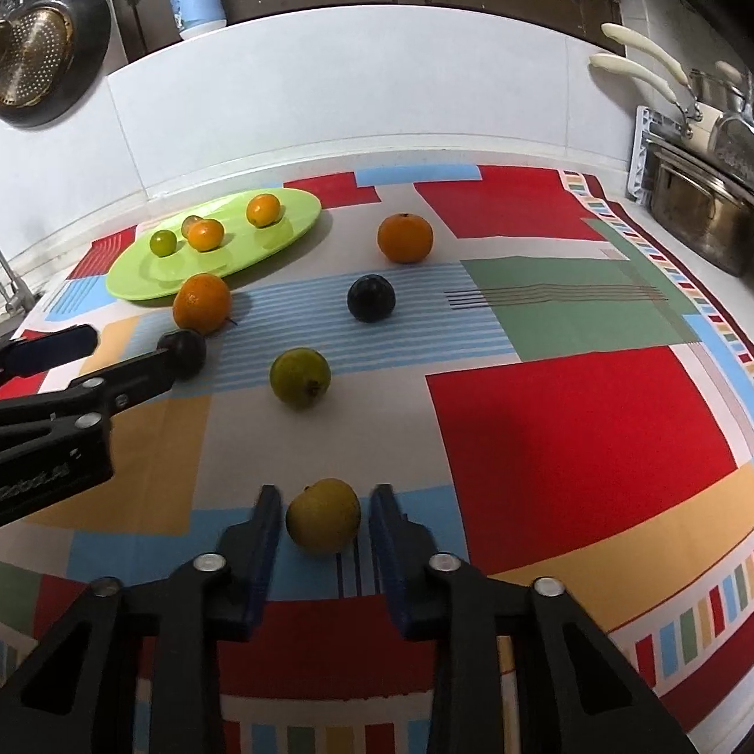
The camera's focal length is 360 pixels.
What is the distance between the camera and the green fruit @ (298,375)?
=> About 15.7 cm.
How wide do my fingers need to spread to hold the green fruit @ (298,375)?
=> About 2.8 cm.
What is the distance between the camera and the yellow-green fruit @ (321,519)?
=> About 11.1 cm.
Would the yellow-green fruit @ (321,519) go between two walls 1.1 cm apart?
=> No.
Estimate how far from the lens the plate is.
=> About 28.9 cm.
